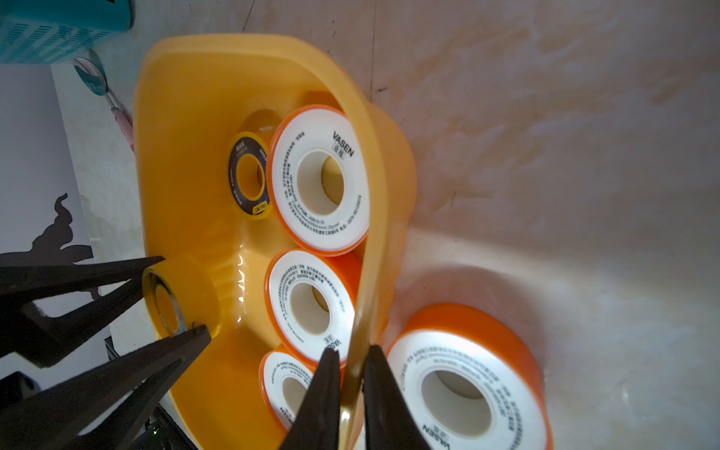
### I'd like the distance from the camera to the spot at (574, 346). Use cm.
10.7

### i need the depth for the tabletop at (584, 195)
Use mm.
97

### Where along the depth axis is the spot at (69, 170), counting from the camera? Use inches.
20.2

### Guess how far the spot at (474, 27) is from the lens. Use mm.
106

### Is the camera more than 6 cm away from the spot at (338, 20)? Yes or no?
Yes

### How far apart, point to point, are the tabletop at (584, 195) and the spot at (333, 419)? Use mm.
114

